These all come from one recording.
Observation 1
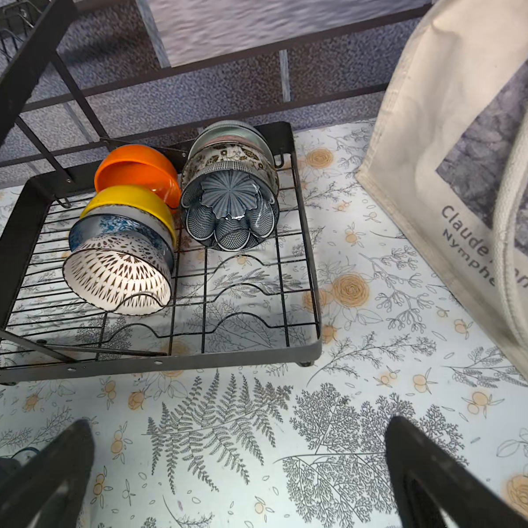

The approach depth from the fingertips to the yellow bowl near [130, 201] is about twenty-six centimetres.
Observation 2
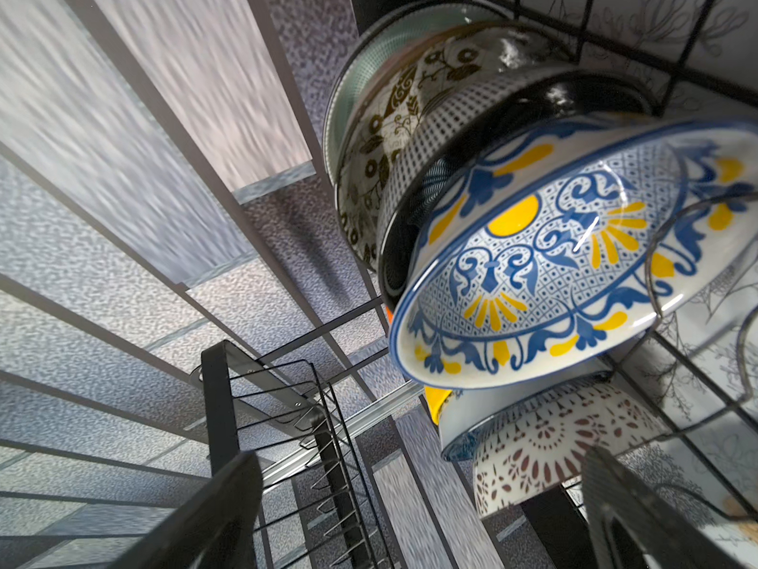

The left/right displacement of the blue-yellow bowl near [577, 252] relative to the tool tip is seven centimetres right.
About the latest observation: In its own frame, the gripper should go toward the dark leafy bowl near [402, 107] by one centimetre left and nine centimetres up.
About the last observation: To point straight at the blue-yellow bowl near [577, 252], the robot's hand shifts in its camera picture up.
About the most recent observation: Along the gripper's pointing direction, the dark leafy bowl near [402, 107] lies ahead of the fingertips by six centimetres.
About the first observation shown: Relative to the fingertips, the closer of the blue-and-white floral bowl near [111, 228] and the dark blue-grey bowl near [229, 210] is the blue-and-white floral bowl.
